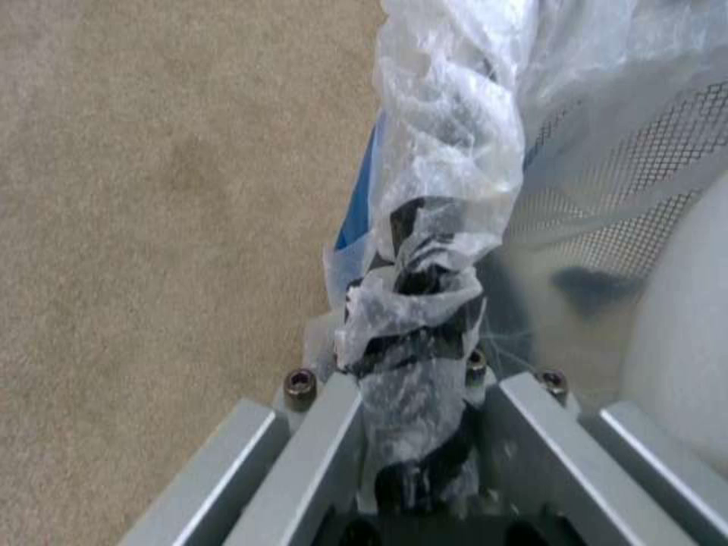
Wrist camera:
**Question:** How far away from the viewer does the spot at [101, 286] sit?
**Answer:** Roughly 0.361 m from the viewpoint.

**Question:** Checking: how far is the spot at [14, 220] from my camera right now?
**Answer:** Roughly 0.352 m from the viewpoint.

**Question:** Which is at a greater distance from the camera, the spot at [706, 116] or the spot at [164, 355]?
**Answer:** The spot at [164, 355].

**Question:** How far away does the spot at [60, 49] sit from the point where this was shot?
**Answer:** Roughly 0.412 m from the viewpoint.

